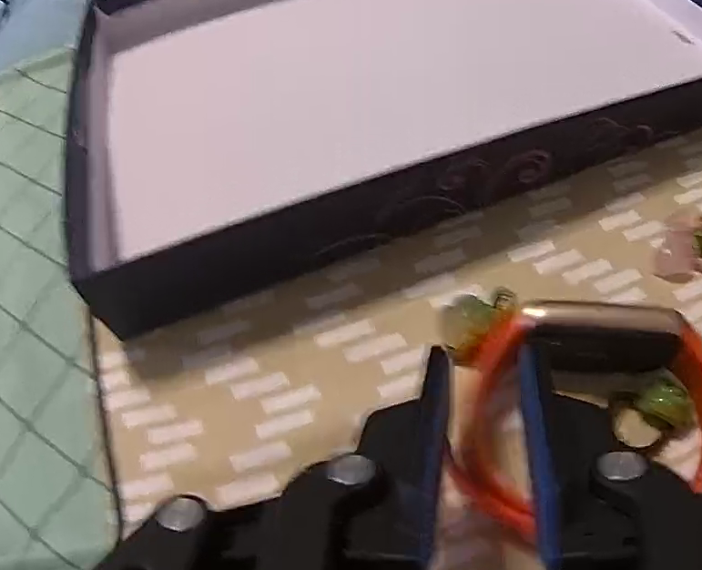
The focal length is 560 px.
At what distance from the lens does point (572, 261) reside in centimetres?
16.6

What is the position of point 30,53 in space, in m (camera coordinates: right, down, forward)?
(-0.283, -0.177, 0.389)

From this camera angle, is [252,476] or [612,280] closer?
[252,476]

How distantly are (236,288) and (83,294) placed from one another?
4.7cm

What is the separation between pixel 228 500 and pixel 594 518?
0.317 feet

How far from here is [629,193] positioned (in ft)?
0.585

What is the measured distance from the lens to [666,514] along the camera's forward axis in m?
0.061

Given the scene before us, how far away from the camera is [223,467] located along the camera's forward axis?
14.1 cm

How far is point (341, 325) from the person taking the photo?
0.162m

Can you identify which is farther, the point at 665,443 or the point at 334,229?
the point at 334,229

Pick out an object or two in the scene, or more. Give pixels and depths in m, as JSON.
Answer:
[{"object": "patterned cloth", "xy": [314, 414], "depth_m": 0.147}, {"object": "orange watch", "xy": [605, 360], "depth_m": 0.133}, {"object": "dark box", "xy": [387, 214], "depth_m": 0.164}]

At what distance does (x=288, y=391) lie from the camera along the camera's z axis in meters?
0.152

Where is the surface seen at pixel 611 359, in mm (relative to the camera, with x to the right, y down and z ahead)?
(66, 20, 132)

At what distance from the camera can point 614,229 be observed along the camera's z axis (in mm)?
170

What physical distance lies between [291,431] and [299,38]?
0.600ft

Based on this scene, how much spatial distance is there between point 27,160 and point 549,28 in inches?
10.04

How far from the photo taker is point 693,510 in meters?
0.060

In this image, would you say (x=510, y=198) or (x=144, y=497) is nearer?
(x=144, y=497)
